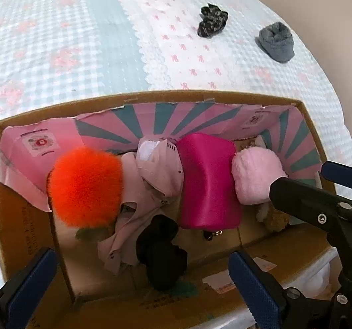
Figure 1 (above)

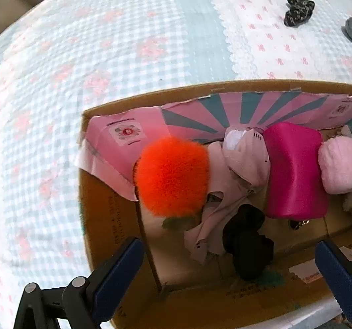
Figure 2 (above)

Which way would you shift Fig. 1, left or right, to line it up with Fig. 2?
right
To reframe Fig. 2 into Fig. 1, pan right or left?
right
